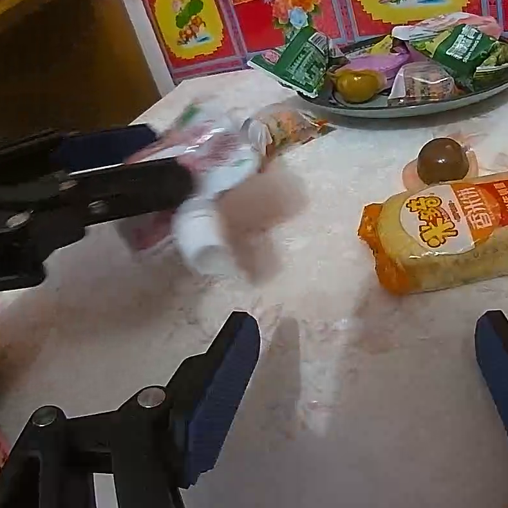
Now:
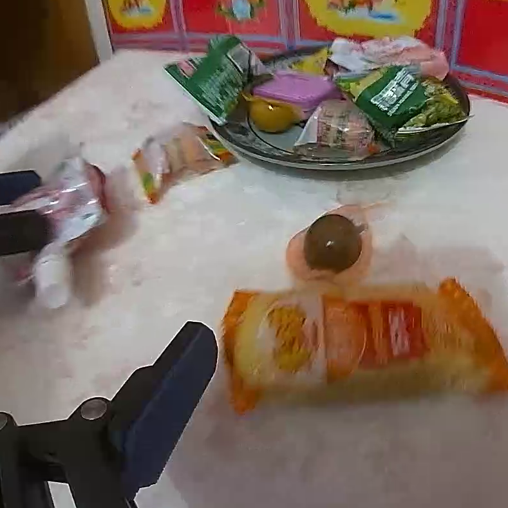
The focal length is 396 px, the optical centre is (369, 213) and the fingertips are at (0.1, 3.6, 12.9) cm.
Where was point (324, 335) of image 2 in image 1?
[462, 208]
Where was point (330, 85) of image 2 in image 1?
[402, 57]
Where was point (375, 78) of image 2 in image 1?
[445, 36]
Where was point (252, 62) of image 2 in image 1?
[330, 46]
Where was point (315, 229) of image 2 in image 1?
[424, 153]
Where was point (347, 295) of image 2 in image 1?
[471, 182]
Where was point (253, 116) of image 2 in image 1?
[340, 91]
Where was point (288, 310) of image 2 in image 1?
[424, 198]
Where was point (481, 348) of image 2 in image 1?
out of view
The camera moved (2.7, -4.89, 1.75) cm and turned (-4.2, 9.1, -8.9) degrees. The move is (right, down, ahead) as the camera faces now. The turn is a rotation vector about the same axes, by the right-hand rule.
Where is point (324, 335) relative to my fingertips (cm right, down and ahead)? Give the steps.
Same point in image 1: (462, 208)
Lens distortion: small
With the camera's turn undone = (462, 208) rotated by (4.2, -9.1, 8.9) degrees = (400, 189)
Parallax in y = 189 - 335 = -146 px
Pixels from centre = 189 - 213 = -24 px
Depth = (focal length * move down - pixels from centre * move ahead) / parallax = (396 * (-4.89) - (-24) * 1.75) / (-146) = (-1936.44 - (-42)) / (-146) = -1894.44 / (-146) = 13.0 cm
Right of the camera = (x - centre x) * depth / focal length = (324 - 369) * 13.0 / 396 = -1.5 cm
Down from the camera = (y - centre y) * depth / focal length = (335 - 213) * 13.0 / 396 = 4.0 cm
From the fingertips = (right, down, depth) - fingertips = (-1.5, 4.0, 13.0) - (0.1, 3.6, 12.9) = (-1.6, 0.4, 0.1) cm
Is that point where the fingertips would close? yes
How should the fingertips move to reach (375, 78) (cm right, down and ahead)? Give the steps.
Same point in image 1: (445, 36)
Lens distortion: too large to triangulate
Estimated depth: about 21.2 cm
Right of the camera: about 0.3 cm
Down from the camera: about -7.5 cm
From the fingertips = (right, down, depth) - fingertips = (0.3, -7.5, 21.2) - (0.1, 3.6, 12.9) = (0.2, -11.1, 8.3) cm
Is that point where the fingertips would close? no
